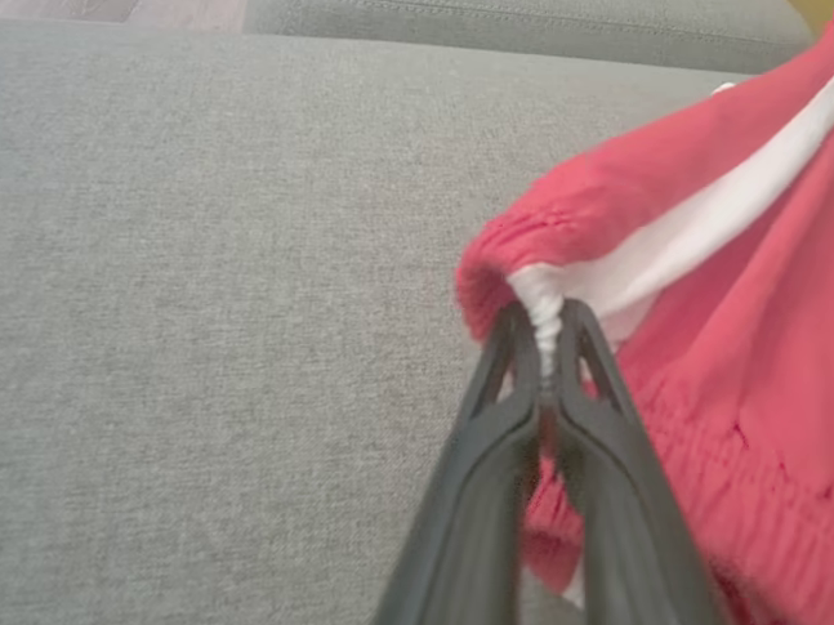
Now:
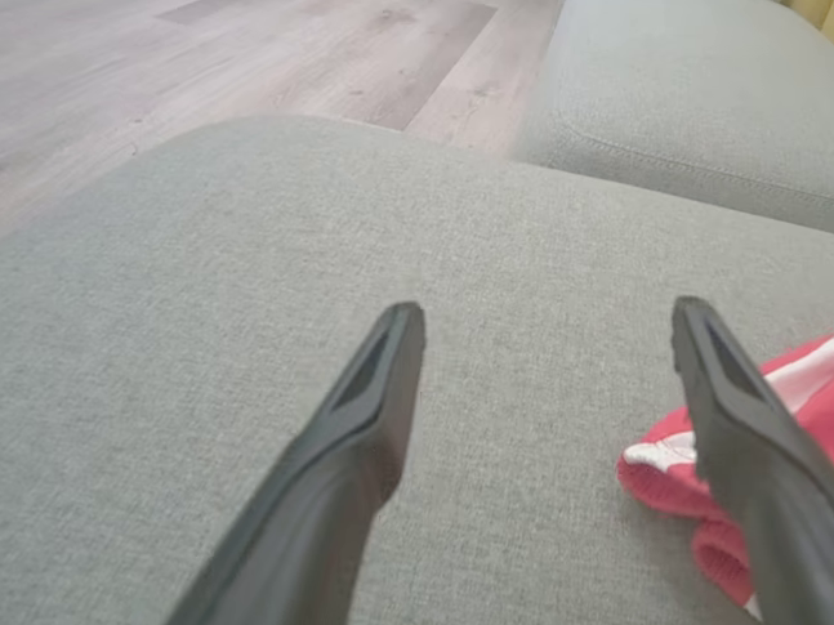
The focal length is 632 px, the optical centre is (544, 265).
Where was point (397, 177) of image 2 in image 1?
[12, 82]
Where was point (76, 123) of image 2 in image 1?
out of view
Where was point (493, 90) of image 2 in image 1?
out of view
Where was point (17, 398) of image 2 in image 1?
out of view
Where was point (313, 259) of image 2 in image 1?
out of view
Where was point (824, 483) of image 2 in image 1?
on the gripper
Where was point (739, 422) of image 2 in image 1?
on the gripper
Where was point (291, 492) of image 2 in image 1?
on the gripper
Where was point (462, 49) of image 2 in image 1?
out of view
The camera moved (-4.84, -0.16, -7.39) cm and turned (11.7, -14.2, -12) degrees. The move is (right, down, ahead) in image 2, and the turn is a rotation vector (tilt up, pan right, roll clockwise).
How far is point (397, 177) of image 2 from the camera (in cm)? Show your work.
Same point in image 1: (12, 82)
Lens distortion: too large to triangulate
Depth ~ 39.7 cm
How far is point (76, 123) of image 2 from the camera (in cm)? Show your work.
Same point in image 1: out of view, so can't triangulate
Depth ~ 105.8 cm
